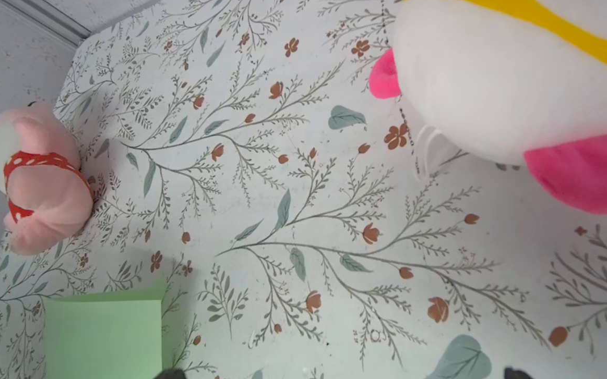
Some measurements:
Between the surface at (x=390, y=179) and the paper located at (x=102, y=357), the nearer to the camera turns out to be the surface at (x=390, y=179).
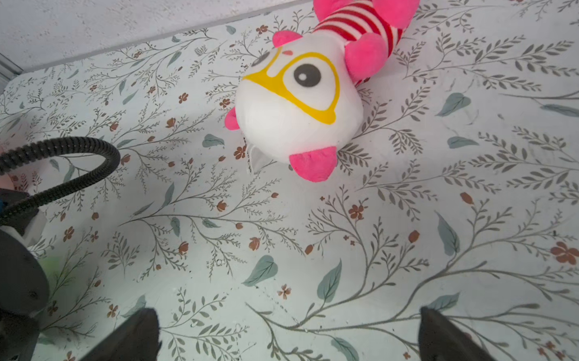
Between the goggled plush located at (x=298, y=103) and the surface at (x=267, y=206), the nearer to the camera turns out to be the goggled plush located at (x=298, y=103).
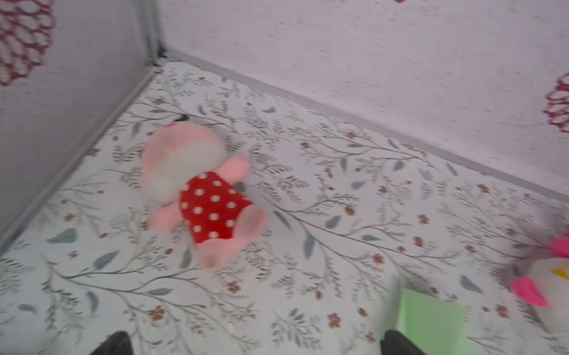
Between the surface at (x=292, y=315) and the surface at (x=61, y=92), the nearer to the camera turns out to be the surface at (x=292, y=315).
